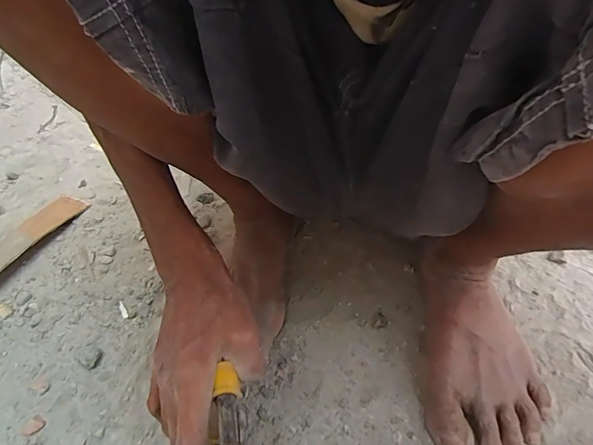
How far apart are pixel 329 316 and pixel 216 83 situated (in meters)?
0.28

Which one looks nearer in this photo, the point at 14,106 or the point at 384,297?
the point at 384,297

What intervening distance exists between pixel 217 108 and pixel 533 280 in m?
0.40

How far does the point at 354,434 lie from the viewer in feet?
1.19

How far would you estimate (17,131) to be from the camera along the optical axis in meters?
0.70

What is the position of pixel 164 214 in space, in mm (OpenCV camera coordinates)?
(-103, -6, 319)

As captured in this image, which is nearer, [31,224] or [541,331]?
[541,331]

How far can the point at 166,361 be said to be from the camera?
28.7 cm

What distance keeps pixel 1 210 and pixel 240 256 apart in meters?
0.39

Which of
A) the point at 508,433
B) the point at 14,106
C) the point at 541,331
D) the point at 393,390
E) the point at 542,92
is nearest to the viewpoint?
the point at 542,92

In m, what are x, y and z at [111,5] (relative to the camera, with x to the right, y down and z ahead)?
(-0.078, -0.091, 0.171)

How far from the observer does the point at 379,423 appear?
0.37 m

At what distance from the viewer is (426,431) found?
366 millimetres

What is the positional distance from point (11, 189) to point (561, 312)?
71.2cm

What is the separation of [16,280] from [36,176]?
214 millimetres

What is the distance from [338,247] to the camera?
51.4 centimetres

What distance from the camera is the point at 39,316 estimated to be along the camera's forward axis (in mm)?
435

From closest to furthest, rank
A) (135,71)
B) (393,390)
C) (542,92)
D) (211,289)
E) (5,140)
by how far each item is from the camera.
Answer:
(542,92), (135,71), (211,289), (393,390), (5,140)

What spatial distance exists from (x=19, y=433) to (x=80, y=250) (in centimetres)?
21.8

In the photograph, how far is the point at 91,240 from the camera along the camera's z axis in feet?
1.70

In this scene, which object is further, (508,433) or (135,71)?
(508,433)

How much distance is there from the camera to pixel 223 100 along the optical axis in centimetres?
23.9

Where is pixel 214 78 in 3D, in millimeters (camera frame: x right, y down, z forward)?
(-45, -77, 225)
